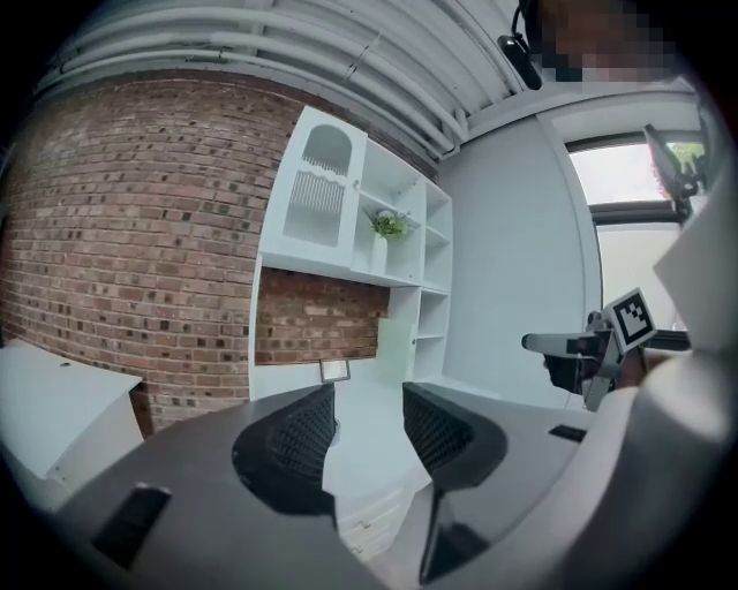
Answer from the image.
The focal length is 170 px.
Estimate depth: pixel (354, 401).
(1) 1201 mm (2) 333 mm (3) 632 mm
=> 3
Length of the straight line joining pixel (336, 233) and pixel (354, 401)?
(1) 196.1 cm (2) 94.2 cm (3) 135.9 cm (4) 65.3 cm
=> 4
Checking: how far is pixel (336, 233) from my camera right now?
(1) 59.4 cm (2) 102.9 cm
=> 1
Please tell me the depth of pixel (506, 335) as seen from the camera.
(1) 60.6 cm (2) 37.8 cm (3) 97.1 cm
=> 3
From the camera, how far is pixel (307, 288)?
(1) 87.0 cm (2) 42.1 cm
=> 1
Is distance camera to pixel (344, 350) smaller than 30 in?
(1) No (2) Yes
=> 1
